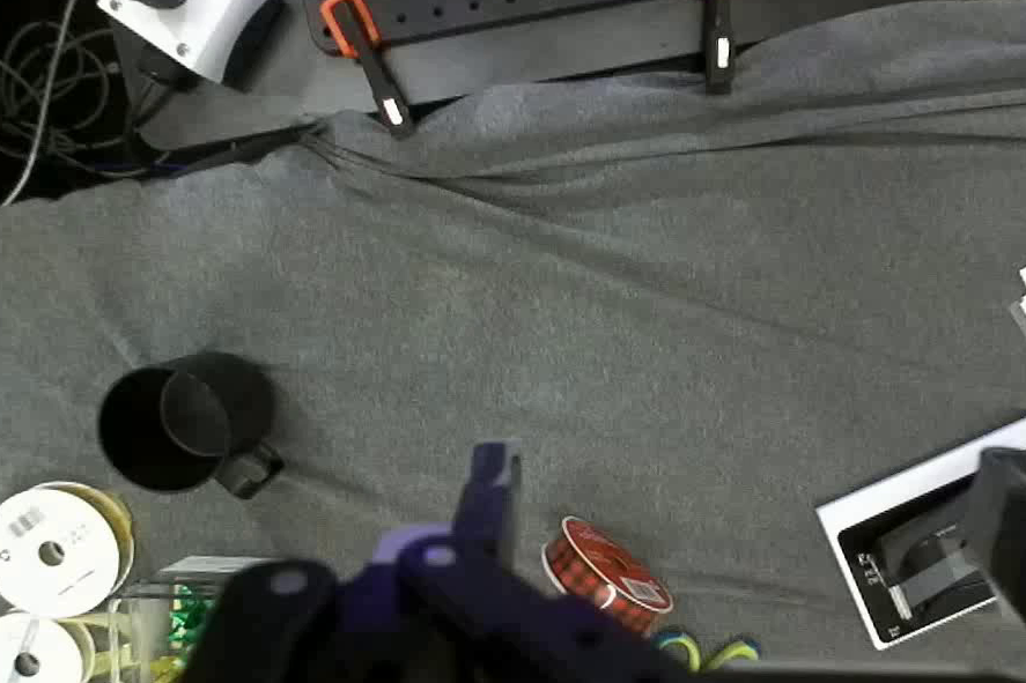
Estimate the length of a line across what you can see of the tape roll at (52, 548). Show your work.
Real size ≈ 10.0 cm
Opposite edges: (21, 493), (81, 613)
Apparent size = √((81 − 21)² + (613 − 493)²) = 134 px
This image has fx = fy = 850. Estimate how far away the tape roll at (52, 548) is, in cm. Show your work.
Distance = focal length × real size ÷ apparent size = 850 × 10.0 ÷ 134 = 63.4 cm
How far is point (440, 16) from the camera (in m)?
0.597
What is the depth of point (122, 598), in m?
0.592
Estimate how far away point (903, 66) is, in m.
0.603
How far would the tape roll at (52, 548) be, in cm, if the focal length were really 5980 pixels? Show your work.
Distance = focal length × real size ÷ apparent size = 5980 × 10.0 ÷ 134 = 446.3 cm
